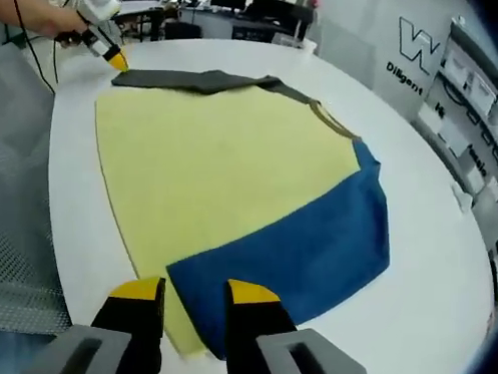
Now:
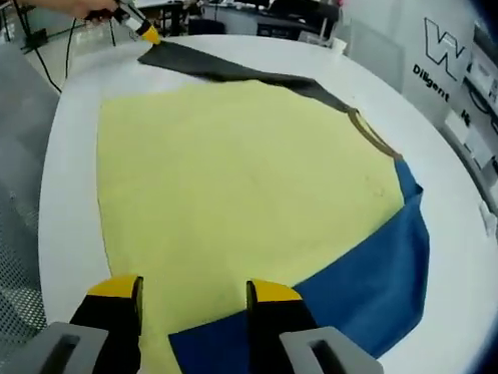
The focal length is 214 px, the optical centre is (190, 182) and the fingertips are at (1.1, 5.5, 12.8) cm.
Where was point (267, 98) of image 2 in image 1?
[237, 95]
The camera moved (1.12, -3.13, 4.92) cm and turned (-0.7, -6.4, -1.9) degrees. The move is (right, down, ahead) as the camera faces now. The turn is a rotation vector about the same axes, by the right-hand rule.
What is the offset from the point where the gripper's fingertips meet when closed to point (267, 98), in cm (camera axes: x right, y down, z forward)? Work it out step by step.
In image 1: (237, 95)
Lens distortion: too large to triangulate
Depth ≈ 29.3 cm
Right of the camera ≈ 11.7 cm
Down from the camera ≈ -12.8 cm
Offset = (right, down, depth) − fingertips = (11.7, -12.8, 29.3) − (1.1, 5.5, 12.8) = (10.6, -18.3, 16.5) cm
Would the fingertips close on that exact spot? no
